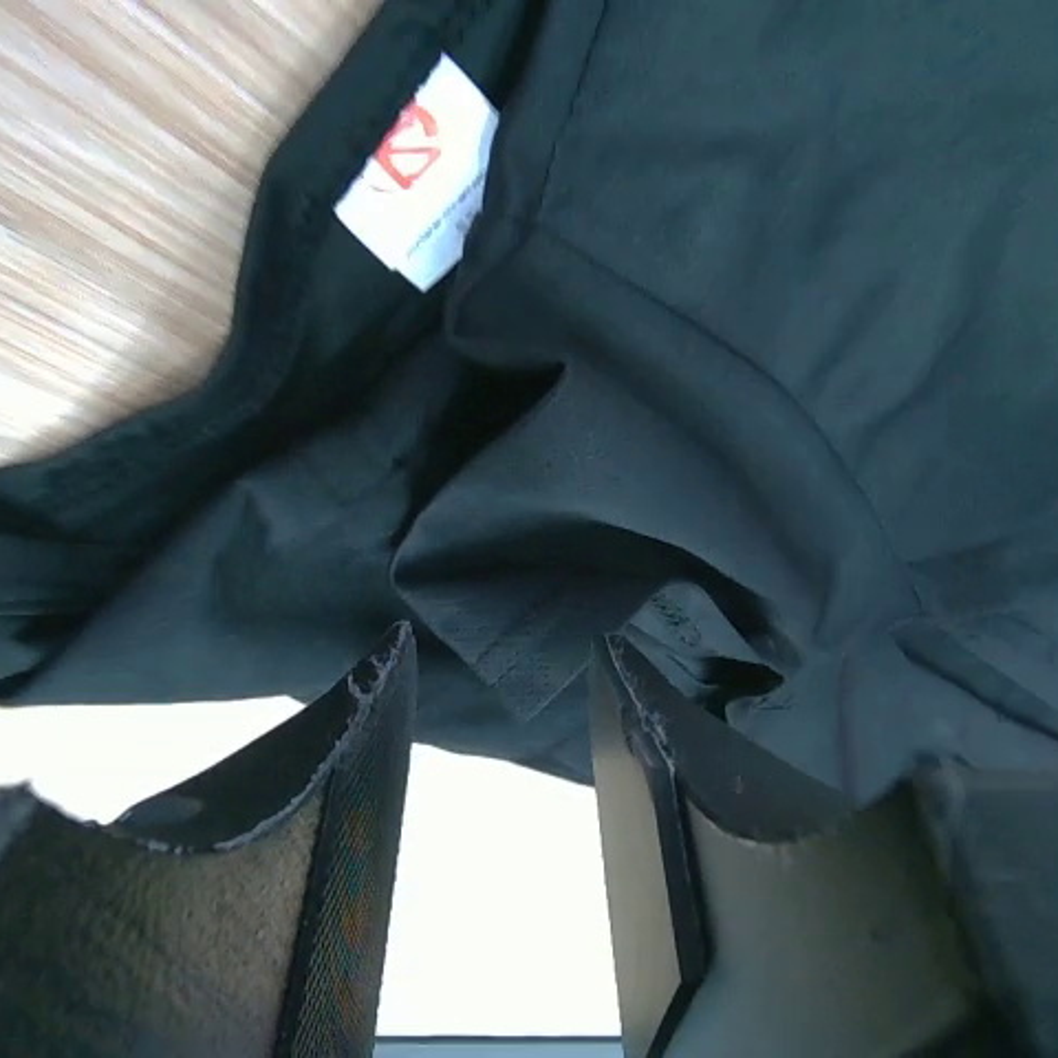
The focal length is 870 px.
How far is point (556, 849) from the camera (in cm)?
30.9
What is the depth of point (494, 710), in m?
0.22
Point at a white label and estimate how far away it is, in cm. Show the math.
Position in the image: (408, 208)
Edges: (379, 258), (488, 103)
Size in the image = sqrt((488 - 379)^2 + (258 - 103)^2) = 189 px
Physical size ≈ 3.1 cm
Distance from the camera = focal length * physical size / size in the image = 870 * 3.1 / 189 = 14.3 cm
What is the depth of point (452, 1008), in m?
0.37
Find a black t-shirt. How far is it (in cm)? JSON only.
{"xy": [812, 375], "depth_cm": 19.7}
